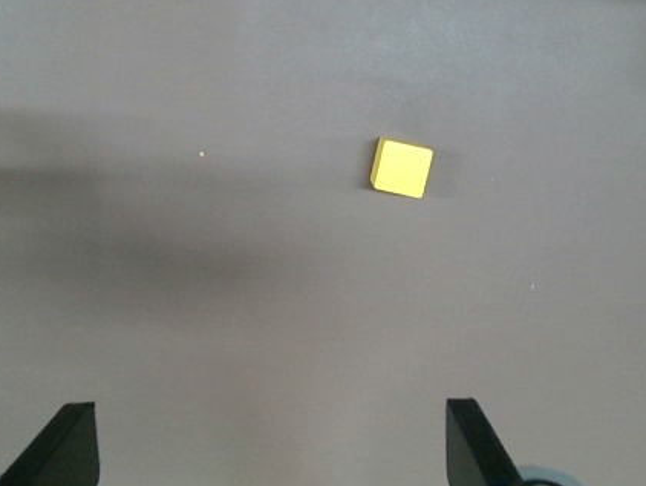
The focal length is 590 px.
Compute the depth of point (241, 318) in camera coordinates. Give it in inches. 26.6 in
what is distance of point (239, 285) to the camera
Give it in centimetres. 66.6 cm
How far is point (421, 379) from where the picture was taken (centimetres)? 69.3 cm
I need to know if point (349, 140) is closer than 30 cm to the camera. no
